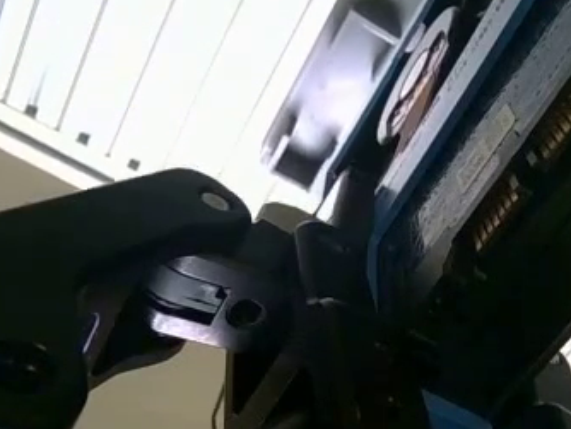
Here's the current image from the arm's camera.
The distance between the camera and point (113, 421) comes out to 1683 millimeters.
Relative to the camera, point (517, 274) sits at a depth of 96 millimeters.
Point (303, 332) and point (159, 88) differ in depth, and the closer of them is point (303, 332).
Of point (500, 219) and point (67, 26), the camera is farther from point (67, 26).
From where the picture was taken, point (337, 120) is about 496 millimeters away.
From point (113, 421) to point (517, 274) it is 1723 millimeters.
